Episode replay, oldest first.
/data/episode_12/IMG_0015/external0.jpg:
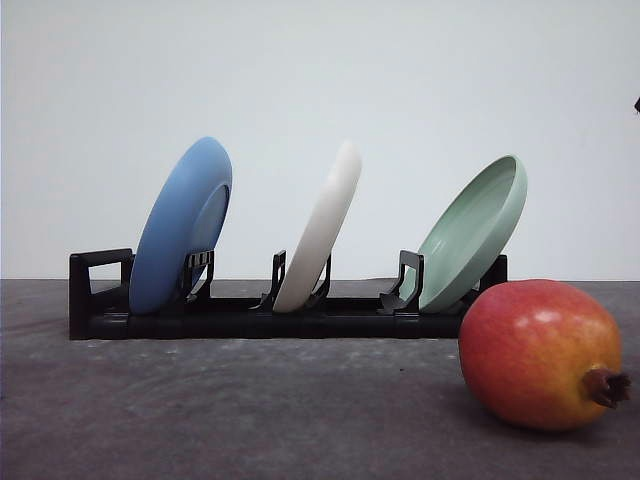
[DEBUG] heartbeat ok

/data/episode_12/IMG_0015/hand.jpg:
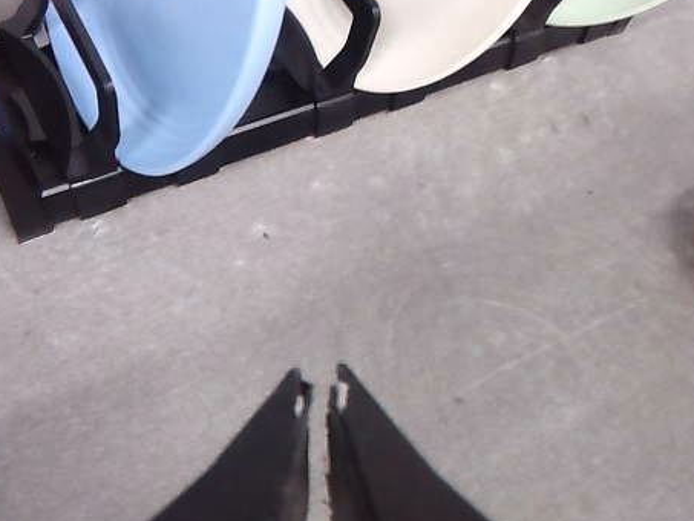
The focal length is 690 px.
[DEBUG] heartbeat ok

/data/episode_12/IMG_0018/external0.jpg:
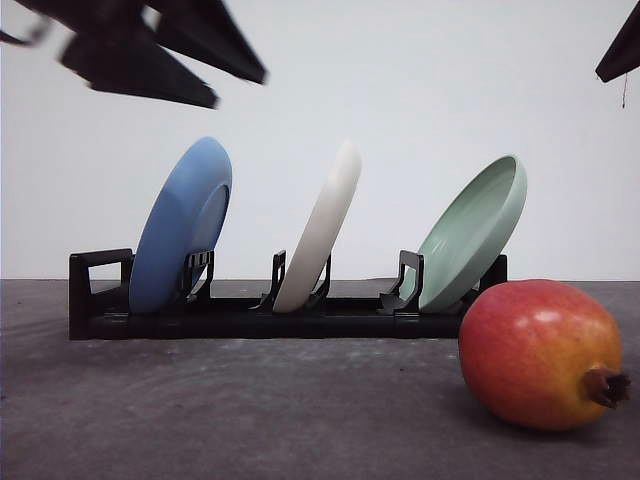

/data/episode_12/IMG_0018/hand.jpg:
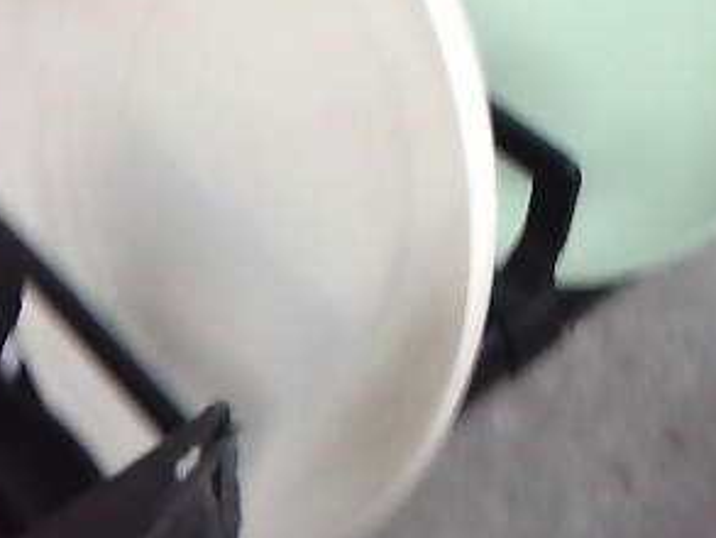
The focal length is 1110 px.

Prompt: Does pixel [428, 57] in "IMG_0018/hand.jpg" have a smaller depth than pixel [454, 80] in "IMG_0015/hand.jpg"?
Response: yep

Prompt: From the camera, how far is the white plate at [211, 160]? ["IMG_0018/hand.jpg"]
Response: approx. 13.1 inches

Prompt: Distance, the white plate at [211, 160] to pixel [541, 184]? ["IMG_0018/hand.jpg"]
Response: approx. 4.1 inches

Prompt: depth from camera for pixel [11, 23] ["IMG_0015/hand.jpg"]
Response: approx. 13.7 inches

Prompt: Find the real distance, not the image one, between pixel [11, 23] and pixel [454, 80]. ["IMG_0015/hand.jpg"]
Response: approx. 9.8 inches

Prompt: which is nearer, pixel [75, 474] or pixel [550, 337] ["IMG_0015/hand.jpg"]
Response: pixel [75, 474]

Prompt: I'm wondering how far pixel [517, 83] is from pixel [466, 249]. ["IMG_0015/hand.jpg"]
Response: approx. 5.1 inches

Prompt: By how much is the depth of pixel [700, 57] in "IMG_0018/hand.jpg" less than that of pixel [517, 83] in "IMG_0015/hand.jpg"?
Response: 2.8 inches

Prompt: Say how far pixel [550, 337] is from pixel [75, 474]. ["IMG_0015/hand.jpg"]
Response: approx. 9.0 inches

